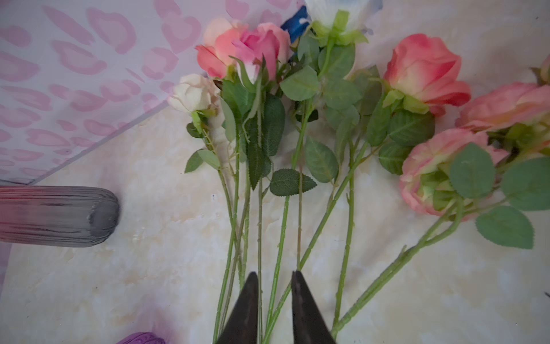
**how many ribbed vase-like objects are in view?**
There is one, at the left side.

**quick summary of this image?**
Several long-stemmed, artificial-looking roses are laid out on a pale marbled surface beside a ribbed grey and reddish vase-like object, with dark gripper tips at the bottom edge.

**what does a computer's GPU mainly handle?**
Graphics and parallel computation

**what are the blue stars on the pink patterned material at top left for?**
The pattern there is pink hearts, not blue stars.

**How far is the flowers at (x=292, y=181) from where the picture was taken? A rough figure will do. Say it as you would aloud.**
Eight inches.

